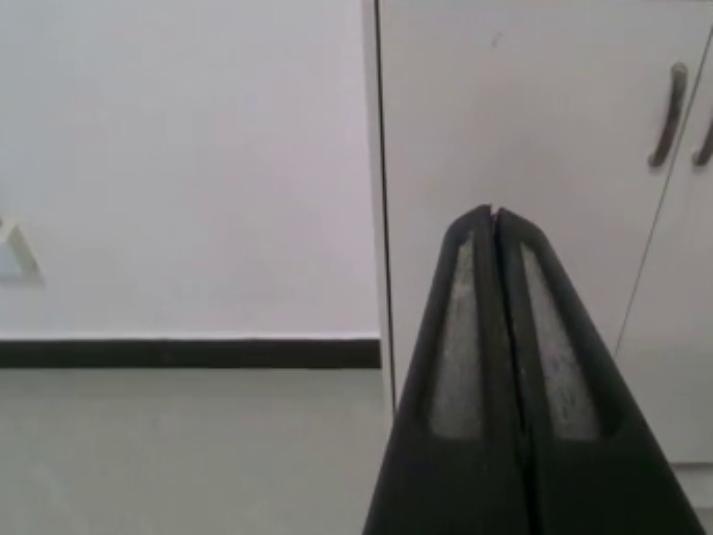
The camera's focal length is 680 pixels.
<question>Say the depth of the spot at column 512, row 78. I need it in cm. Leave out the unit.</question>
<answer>47.2</answer>
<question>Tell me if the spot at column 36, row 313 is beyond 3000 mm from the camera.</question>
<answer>no</answer>
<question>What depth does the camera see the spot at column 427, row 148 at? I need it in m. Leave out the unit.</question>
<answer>0.515</answer>
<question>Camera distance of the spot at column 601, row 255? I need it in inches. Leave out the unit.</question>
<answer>23.2</answer>
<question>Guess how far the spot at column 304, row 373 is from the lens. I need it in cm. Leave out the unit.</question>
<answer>113.1</answer>
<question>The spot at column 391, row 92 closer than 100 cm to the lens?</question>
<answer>yes</answer>
